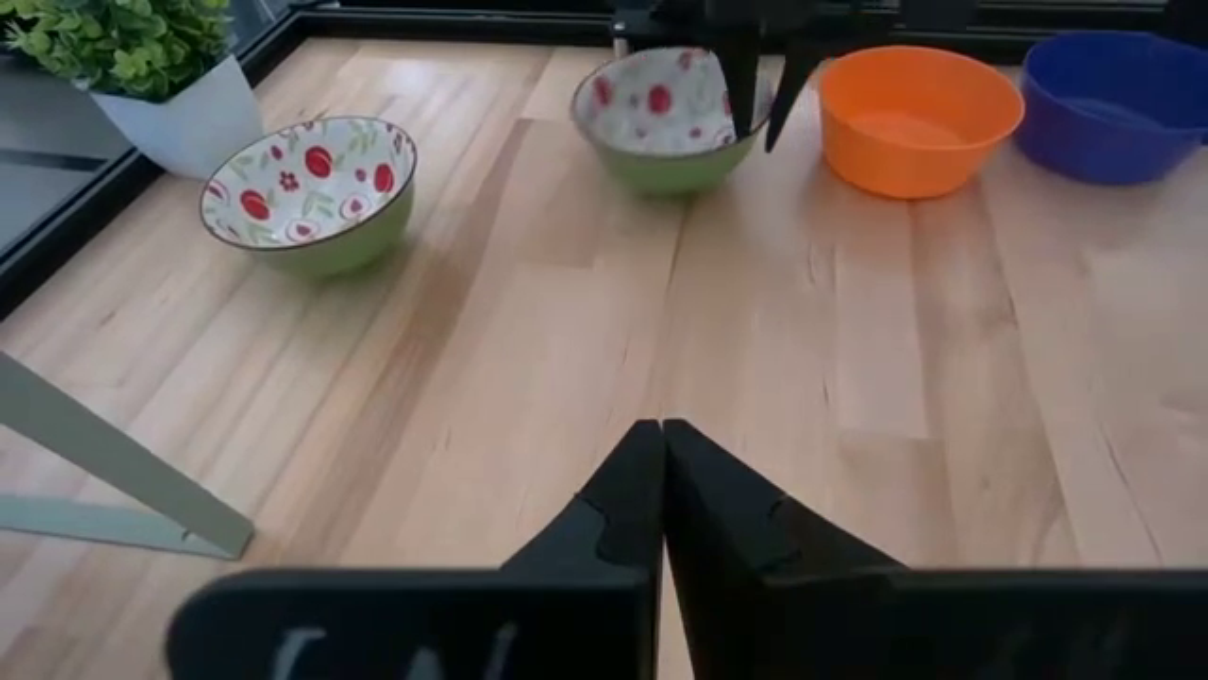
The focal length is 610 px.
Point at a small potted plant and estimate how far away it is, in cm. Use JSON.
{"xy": [140, 53], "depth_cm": 35.5}
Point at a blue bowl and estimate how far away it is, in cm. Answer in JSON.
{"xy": [1114, 85], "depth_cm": 41.6}
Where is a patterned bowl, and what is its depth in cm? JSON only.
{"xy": [308, 199], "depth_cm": 39.0}
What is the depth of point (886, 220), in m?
0.38
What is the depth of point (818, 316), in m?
0.33
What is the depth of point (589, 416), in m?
0.30
